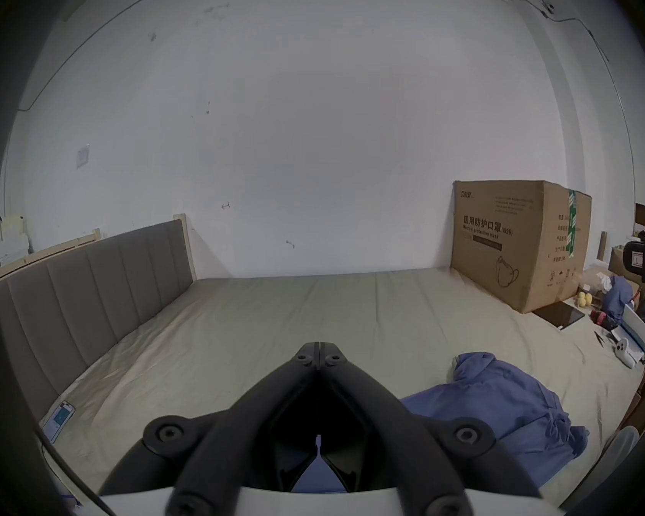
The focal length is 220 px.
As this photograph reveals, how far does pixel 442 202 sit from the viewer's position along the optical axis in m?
1.048

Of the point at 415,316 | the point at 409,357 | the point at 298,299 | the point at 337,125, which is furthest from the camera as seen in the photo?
the point at 337,125

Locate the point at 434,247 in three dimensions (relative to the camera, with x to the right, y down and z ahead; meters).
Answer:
(0.629, -0.055, 1.122)

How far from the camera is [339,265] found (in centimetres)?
114.0

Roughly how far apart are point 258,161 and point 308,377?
109.5 centimetres

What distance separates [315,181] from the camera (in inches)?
40.09

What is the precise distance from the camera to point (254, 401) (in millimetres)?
61

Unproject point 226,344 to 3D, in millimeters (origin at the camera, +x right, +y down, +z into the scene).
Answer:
(-286, 262, 576)

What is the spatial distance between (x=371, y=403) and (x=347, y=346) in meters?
0.548

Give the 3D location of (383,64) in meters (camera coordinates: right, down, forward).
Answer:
(0.333, -1.036, 0.825)

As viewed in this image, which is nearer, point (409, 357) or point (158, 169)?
point (409, 357)

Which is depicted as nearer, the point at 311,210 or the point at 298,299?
the point at 298,299

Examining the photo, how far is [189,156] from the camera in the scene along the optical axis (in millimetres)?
957

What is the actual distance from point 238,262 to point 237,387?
31.65 inches

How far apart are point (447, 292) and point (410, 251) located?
35.2 centimetres

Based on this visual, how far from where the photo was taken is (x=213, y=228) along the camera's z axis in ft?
3.526

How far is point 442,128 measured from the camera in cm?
92.8

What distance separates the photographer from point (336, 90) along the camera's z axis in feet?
2.892

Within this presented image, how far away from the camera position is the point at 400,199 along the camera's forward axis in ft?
3.430

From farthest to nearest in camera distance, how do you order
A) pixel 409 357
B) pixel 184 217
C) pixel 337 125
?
pixel 184 217, pixel 337 125, pixel 409 357

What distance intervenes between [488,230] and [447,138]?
55.4 centimetres

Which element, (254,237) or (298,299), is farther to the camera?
(254,237)

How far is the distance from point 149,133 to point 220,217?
0.754m
